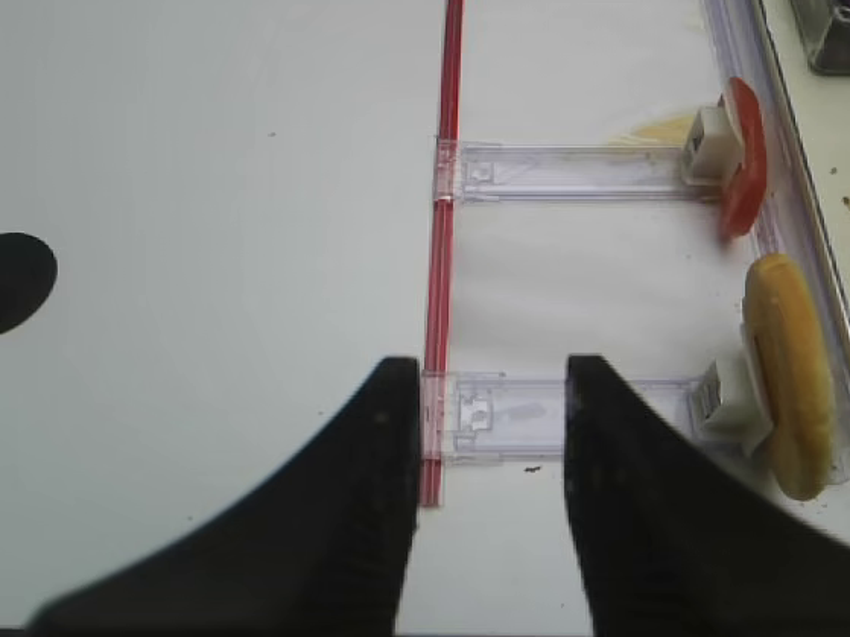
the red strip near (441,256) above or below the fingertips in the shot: above
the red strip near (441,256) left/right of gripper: left
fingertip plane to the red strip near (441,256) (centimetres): 24
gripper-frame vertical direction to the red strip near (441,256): down
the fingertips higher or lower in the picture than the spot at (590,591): higher
